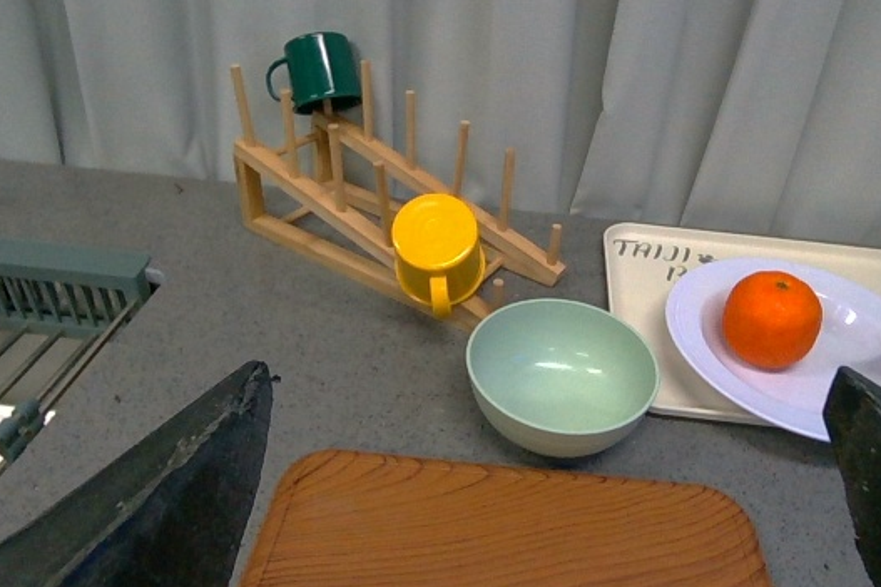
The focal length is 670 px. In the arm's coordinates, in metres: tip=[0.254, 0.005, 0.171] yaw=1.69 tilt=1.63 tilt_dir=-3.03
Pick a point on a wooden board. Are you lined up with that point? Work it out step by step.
Wooden board: at (390, 556)
Going straight down, the gripper lands: below the image
Gap right in the image ≈ -0.054 m
Gap up in the image ≈ 0.189 m
Image right, in the arm's axes = (cos(yaw), sin(yaw)) = (cos(1.69), sin(1.69)) = (-0.119, 0.993)
Image up, in the arm's axes = (-sin(yaw), cos(yaw)) = (-0.993, -0.119)
Move = gap right × image right + gap up × image up = -0.054 × (-0.119, 0.993) + 0.189 × (-0.993, -0.119) = (-0.181, -0.076) m
New position = tip + move = (0.254, 0.005) + (-0.181, -0.076) = (0.073, -0.071) m
Distance to move = √((-0.181)² + (-0.076)²) = 0.196 m
Lined up (within 0.02 m)? 0.196 ≥ 0.02, so no
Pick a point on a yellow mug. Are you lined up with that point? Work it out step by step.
Yellow mug: at (435, 228)
Going straight down, the gripper lands: below the image
Gap right in the image ≈ -0.039 m
Gap up in the image ≈ 0.391 m
Image right, in the arm's axes = (cos(yaw), sin(yaw)) = (cos(1.69), sin(1.69)) = (-0.119, 0.993)
Image up, in the arm's axes = (-sin(yaw), cos(yaw)) = (-0.993, -0.119)
Move = gap right × image right + gap up × image up = -0.039 × (-0.119, 0.993) + 0.391 × (-0.993, -0.119) = (-0.384, -0.085) m
New position = tip + move = (0.254, 0.005) + (-0.384, -0.085) = (-0.130, -0.080) m
Distance to move = √((-0.384)² + (-0.085)²) = 0.393 m
Lined up (within 0.02 m)? 0.393 ≥ 0.02, so no
